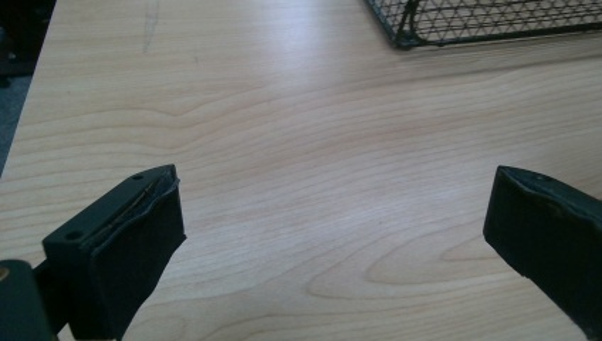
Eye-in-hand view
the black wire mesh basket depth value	0.214 m
